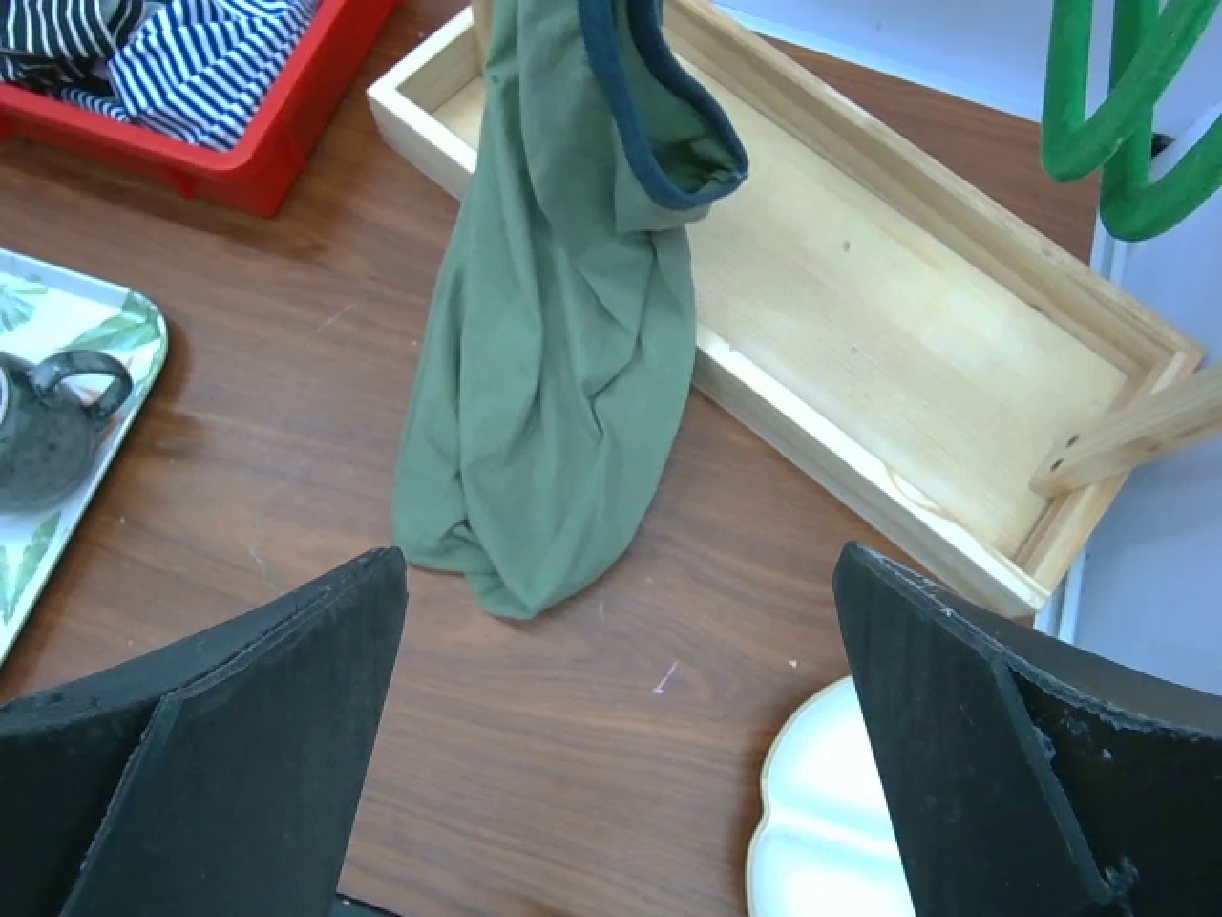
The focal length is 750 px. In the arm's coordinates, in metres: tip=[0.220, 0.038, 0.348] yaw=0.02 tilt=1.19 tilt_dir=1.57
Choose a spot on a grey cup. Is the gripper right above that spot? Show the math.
Grey cup: pixel (48, 430)
Where the gripper would land: (593, 665)
Error right in the picture ~ -0.318 m
Error up in the picture ~ 0.123 m
Picture right, in the arm's axes = (cos(yaw), sin(yaw)) = (cos(0.02), sin(0.02)) = (1.000, 0.020)
Picture up, in the arm's axes = (-sin(yaw), cos(yaw)) = (-0.020, 1.000)
Move = error right * picture right + error up * picture up = -0.318 * (1.000, 0.020) + 0.123 * (-0.020, 1.000) = (-0.320, 0.117) m
Goal = tip + move = (0.220, 0.038) + (-0.320, 0.117) = (-0.100, 0.155) m
Distance to move = sqrt((-0.320)**2 + 0.117**2) = 0.341 m
Lined up (within 0.02 m)? 0.341 >= 0.02, so no
